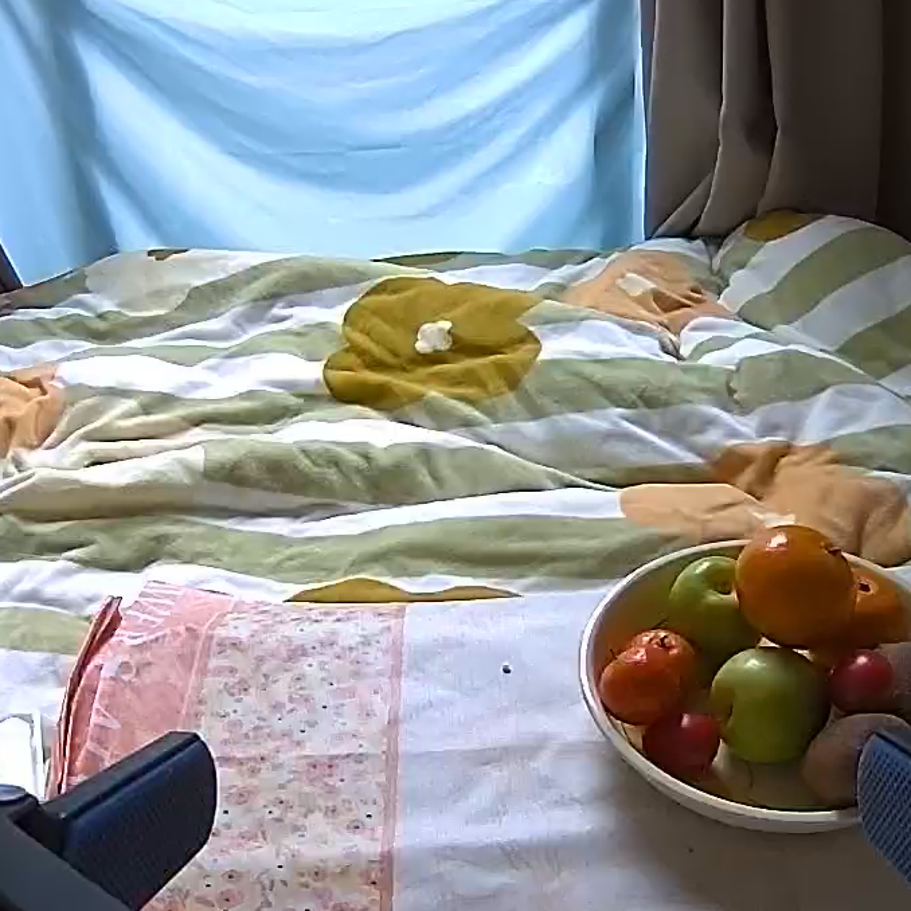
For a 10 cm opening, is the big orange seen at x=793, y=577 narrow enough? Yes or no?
Yes.
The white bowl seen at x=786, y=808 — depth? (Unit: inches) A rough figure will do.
About 17 in.
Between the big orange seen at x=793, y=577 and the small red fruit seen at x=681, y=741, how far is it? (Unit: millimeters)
About 89 mm.
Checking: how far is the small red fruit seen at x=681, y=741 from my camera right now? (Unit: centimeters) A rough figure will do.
About 44 cm.
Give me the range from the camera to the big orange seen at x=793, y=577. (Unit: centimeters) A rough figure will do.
About 44 cm.
